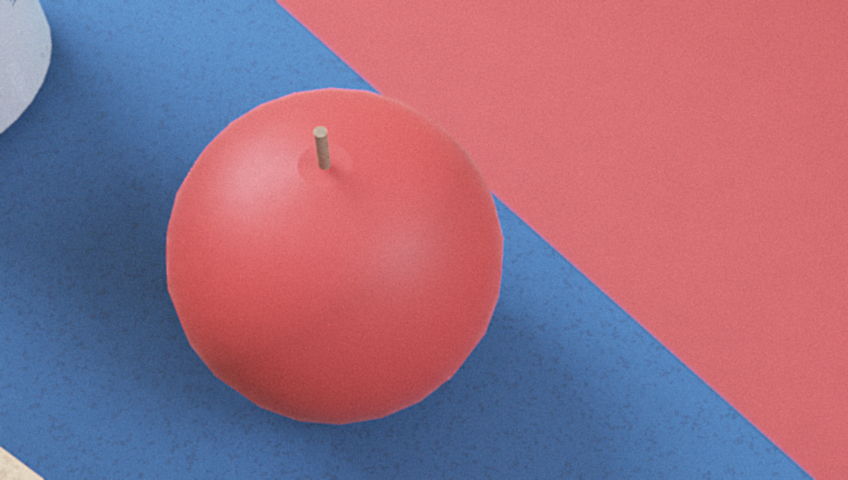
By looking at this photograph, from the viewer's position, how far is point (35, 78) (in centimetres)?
28.6

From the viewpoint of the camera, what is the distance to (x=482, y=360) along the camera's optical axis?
25.2 cm

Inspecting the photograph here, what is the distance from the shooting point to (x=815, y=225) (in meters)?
1.325

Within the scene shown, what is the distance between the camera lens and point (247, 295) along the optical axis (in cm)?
19.7

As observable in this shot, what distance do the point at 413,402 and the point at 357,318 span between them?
3.4 centimetres

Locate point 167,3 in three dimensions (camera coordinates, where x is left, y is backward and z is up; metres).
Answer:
(0.076, -0.314, 0.070)

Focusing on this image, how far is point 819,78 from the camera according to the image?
4.765 feet

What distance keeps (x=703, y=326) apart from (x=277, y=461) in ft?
3.527

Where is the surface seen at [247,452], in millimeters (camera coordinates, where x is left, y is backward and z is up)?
(40, -240, -48)

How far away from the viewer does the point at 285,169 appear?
20.1cm

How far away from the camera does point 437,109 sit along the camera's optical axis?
1.423 metres

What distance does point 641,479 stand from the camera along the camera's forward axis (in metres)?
0.237

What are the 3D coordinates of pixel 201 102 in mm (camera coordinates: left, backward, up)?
(62, -294, 38)

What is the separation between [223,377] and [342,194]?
0.157ft

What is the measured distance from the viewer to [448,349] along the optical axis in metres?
0.210

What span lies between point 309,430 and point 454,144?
7.5cm

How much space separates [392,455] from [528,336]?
0.044 metres

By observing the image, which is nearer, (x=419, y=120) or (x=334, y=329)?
(x=334, y=329)

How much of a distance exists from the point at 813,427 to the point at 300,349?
1.101m
